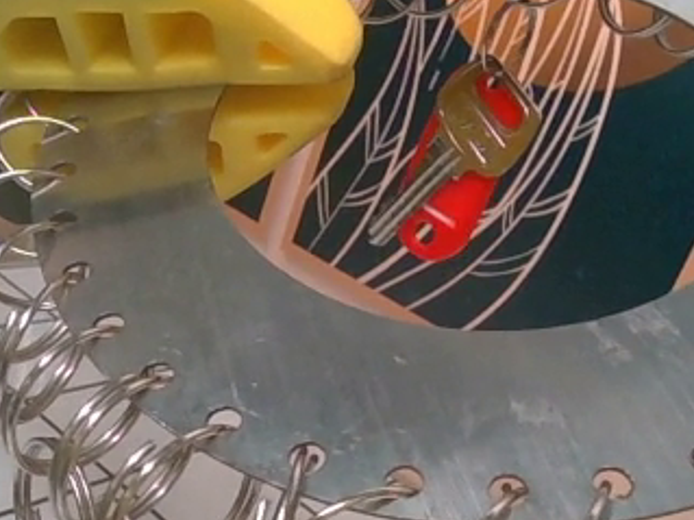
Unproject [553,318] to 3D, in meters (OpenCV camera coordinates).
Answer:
(0.150, 0.043, 0.620)

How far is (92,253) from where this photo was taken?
4.83 inches

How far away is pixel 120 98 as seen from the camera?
0.147 m

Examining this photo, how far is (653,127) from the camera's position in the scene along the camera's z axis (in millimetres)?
578

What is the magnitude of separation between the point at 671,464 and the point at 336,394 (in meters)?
0.039

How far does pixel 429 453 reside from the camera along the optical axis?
0.097 m

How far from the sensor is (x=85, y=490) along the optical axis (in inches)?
4.30

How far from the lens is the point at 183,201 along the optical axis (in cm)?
12.9

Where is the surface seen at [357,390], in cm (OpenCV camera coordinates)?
(0.1, 1.6, 10.3)

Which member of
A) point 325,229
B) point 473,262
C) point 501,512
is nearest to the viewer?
point 501,512

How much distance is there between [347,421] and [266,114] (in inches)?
2.74

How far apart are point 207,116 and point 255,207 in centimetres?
63.9

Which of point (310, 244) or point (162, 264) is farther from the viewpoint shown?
point (310, 244)

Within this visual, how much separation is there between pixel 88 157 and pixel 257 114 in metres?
0.031

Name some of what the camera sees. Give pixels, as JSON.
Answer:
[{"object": "keyring", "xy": [529, 320]}]

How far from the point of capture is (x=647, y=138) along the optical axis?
58.0 cm

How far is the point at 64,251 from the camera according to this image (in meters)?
0.123

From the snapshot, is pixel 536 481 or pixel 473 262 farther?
pixel 473 262
